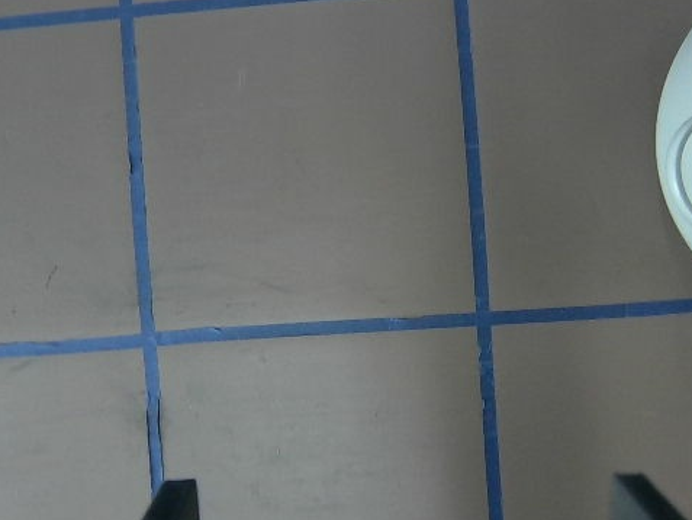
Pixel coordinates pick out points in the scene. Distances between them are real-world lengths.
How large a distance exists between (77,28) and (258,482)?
35.6cm

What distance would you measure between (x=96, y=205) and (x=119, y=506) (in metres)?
0.219

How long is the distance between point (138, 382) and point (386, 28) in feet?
1.022

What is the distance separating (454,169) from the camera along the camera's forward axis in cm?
47.4

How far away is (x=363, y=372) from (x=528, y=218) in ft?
0.524

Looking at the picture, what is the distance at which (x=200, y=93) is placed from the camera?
0.485m

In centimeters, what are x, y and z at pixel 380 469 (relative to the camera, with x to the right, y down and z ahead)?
(2.5, 14.9, 48.0)

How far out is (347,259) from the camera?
47.9 centimetres

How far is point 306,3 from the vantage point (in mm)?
479

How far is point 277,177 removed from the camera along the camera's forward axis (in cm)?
48.2

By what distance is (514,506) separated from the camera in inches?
18.68

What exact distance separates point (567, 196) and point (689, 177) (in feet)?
0.380

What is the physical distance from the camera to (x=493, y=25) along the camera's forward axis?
0.471m

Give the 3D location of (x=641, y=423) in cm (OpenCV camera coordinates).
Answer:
(20.6, 11.4, 46.9)

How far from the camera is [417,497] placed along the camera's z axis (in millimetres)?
478

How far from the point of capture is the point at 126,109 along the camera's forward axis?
19.21 inches

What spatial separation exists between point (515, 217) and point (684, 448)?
0.198 metres

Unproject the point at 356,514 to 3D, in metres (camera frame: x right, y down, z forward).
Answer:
(0.007, 0.181, 0.481)
